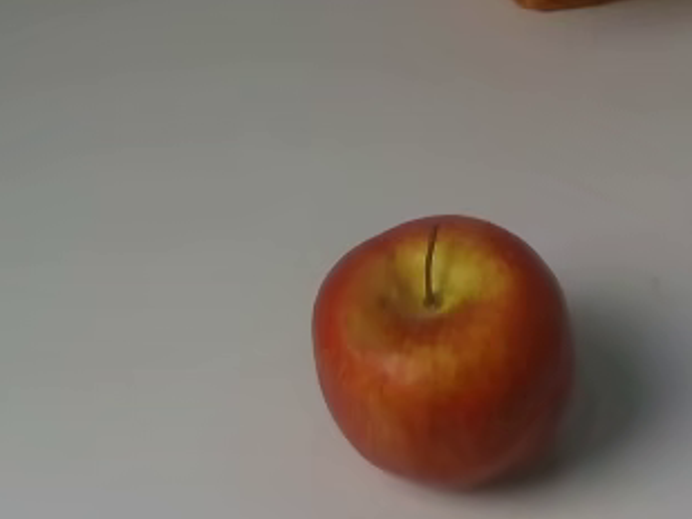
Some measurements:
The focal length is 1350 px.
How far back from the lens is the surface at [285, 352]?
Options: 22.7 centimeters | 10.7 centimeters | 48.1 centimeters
48.1 centimeters
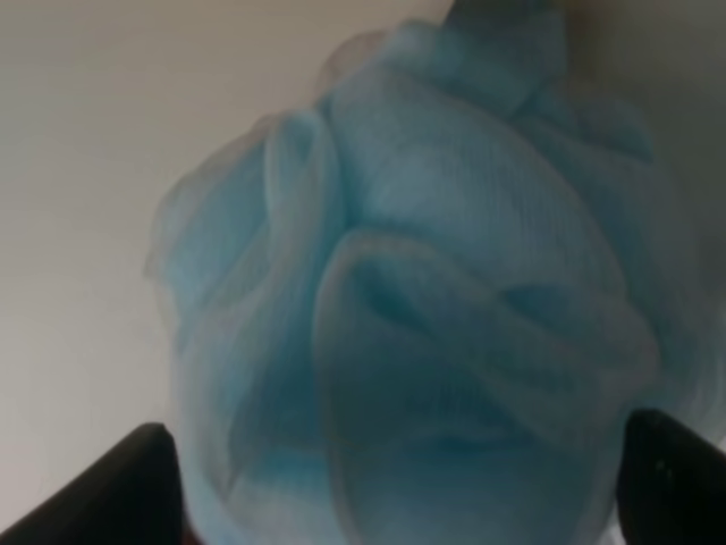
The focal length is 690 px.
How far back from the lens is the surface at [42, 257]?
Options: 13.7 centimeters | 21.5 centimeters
21.5 centimeters
